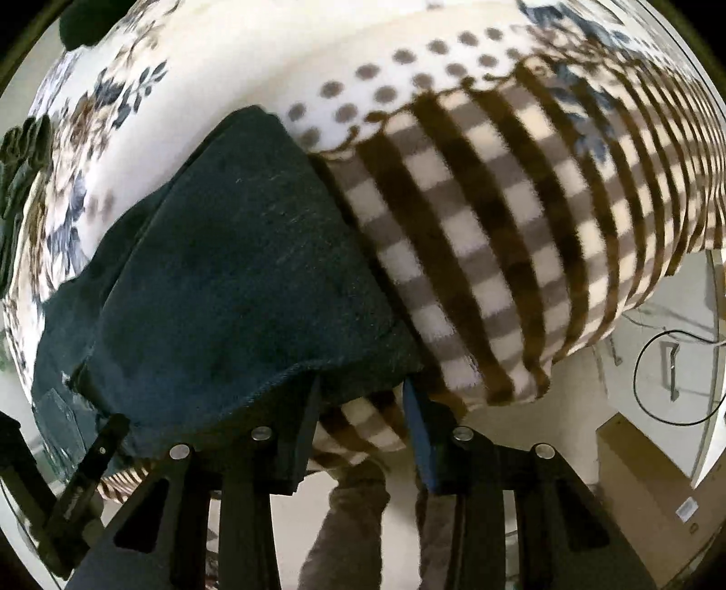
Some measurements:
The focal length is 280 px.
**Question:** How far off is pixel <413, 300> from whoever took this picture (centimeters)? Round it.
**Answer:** 10 cm.

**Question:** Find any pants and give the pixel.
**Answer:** <227, 272>

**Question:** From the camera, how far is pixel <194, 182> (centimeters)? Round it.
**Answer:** 10 cm.

